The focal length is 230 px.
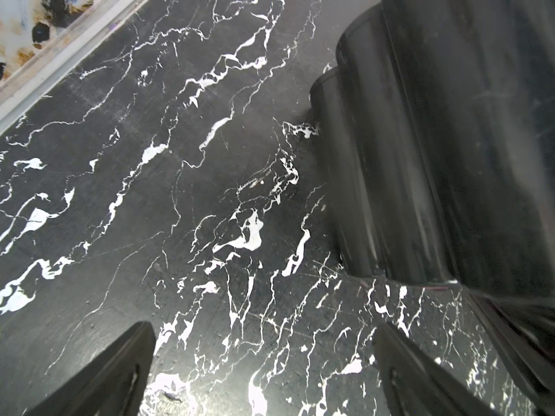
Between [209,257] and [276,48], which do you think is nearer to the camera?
[209,257]

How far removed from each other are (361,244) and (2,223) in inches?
11.84

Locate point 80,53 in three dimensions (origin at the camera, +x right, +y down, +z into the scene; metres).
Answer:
(-0.205, -0.152, 0.229)

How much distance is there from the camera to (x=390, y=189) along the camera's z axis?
0.553ft

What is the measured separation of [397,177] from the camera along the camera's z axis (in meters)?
0.163

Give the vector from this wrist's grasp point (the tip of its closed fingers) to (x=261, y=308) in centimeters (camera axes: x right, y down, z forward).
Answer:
(-1.2, 4.1, 12.9)

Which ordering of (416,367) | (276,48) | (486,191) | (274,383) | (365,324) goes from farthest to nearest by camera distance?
(276,48)
(365,324)
(274,383)
(486,191)
(416,367)

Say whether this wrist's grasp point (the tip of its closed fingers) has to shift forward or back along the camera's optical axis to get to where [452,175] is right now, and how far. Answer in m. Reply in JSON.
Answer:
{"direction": "forward", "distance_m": 0.031}

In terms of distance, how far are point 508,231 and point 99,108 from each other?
0.315 meters

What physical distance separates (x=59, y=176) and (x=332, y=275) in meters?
0.274

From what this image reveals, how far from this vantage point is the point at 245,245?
9.13 inches

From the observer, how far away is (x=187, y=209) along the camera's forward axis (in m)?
0.223

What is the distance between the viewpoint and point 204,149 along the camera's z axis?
23.9 cm

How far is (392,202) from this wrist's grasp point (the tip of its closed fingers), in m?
0.123

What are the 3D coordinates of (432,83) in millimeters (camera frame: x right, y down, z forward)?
(85, -65, 132)

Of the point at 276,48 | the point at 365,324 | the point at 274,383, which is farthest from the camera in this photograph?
the point at 276,48

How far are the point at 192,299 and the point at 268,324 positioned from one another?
0.075 m

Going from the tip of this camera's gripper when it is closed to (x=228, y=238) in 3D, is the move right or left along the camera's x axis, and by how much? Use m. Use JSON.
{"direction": "left", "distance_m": 0.045}

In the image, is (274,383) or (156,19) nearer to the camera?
(274,383)

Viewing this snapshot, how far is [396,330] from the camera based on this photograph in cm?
9.3

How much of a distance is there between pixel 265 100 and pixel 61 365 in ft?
0.969

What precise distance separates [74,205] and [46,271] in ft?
0.179

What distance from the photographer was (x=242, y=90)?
0.264 metres

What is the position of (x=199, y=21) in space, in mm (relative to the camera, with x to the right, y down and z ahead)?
(-93, -207, 267)

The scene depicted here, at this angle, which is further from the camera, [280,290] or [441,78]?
[280,290]

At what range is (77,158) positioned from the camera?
0.205 metres

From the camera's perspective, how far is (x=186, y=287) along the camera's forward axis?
0.689 ft
